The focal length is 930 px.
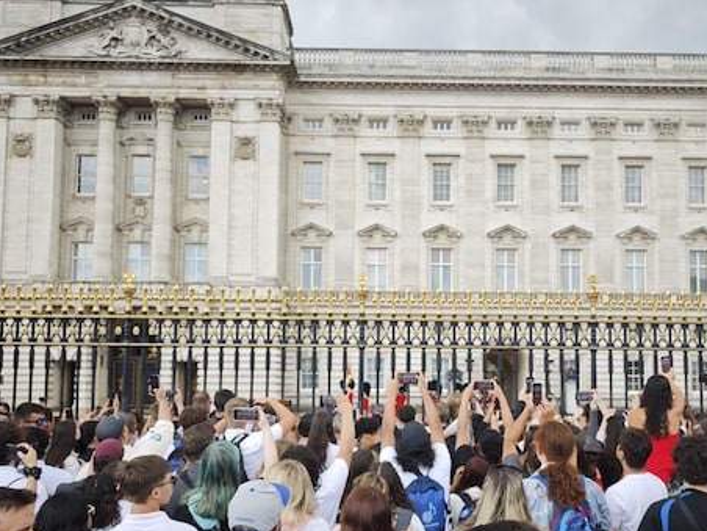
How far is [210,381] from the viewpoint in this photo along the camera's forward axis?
37.4 meters

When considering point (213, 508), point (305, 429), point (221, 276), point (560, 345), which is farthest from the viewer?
point (221, 276)

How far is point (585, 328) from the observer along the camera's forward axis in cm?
1504

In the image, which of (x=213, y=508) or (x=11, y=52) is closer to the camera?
(x=213, y=508)

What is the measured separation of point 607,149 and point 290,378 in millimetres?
19734

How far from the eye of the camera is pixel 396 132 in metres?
46.9

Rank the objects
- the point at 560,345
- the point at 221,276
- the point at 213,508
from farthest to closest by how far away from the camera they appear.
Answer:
the point at 221,276
the point at 560,345
the point at 213,508

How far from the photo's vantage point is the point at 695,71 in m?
46.3

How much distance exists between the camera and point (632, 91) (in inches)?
1824

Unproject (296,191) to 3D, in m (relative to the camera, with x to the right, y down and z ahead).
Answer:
(-2.83, -3.66, 46.62)

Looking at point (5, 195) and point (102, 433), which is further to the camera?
point (5, 195)

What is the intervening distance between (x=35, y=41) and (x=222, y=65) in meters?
8.64

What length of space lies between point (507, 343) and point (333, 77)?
34.8 meters

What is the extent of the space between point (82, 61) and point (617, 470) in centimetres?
4111

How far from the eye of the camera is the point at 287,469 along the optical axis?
523cm

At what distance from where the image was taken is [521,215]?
46.4m

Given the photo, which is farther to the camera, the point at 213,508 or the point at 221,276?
the point at 221,276

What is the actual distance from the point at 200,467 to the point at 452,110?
4232 cm

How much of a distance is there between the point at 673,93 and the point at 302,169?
19.1 meters

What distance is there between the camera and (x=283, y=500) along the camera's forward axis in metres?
5.17

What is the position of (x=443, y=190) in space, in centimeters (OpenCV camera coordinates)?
(455, -380, 4696)

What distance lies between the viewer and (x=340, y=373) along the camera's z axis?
114 feet

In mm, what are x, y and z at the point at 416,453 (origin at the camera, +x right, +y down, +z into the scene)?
(472, 1396, 6929)
